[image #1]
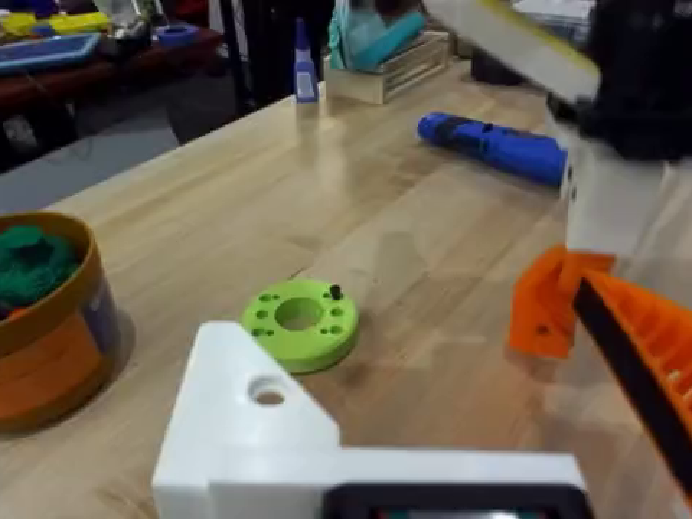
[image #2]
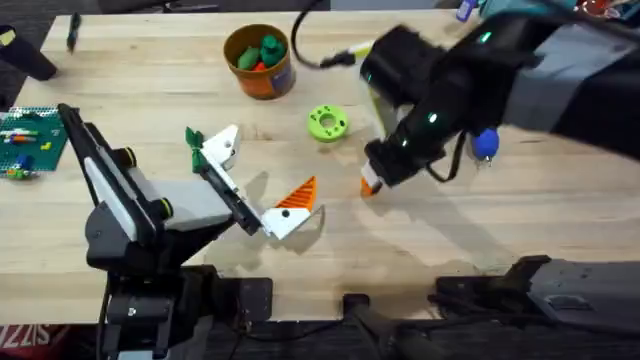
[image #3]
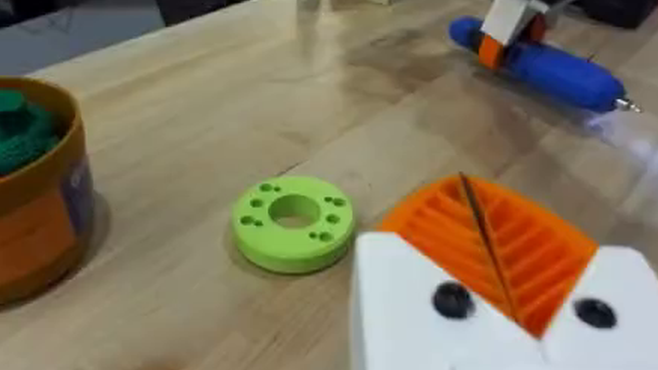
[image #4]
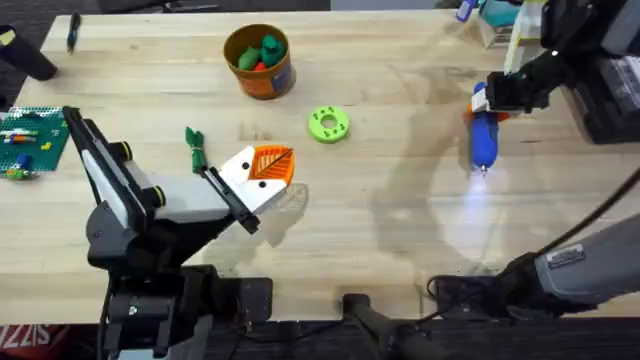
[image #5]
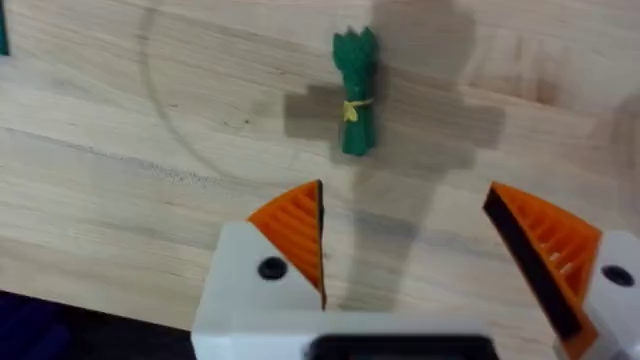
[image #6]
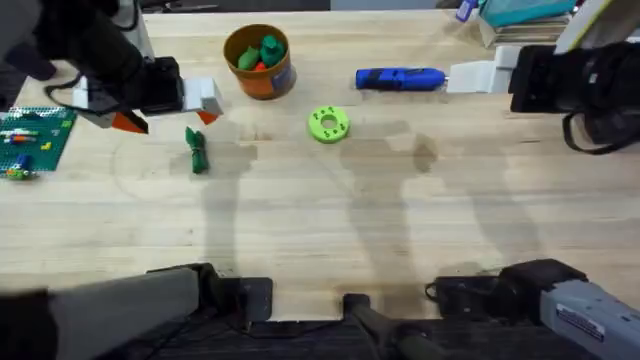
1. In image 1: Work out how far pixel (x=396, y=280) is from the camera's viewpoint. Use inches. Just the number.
18.1
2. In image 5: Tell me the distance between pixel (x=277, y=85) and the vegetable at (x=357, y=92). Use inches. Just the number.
2.8
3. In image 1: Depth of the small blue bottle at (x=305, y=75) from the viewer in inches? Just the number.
30.7
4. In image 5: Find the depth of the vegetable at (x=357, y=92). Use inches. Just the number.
11.5
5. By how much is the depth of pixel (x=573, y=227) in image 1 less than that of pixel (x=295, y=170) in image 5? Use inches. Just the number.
2.9
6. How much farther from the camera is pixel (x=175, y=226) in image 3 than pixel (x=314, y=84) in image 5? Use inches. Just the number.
3.9
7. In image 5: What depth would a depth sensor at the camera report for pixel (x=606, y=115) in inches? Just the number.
12.0
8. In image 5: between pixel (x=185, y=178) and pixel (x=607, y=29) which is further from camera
pixel (x=185, y=178)
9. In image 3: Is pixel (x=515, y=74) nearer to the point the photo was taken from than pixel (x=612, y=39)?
yes
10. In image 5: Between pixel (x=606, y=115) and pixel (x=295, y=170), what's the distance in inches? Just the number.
10.7
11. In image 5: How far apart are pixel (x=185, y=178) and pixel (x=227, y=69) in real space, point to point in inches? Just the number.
4.7
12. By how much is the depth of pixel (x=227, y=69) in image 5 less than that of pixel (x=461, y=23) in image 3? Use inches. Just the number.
12.1
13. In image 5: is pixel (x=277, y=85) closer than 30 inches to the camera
yes
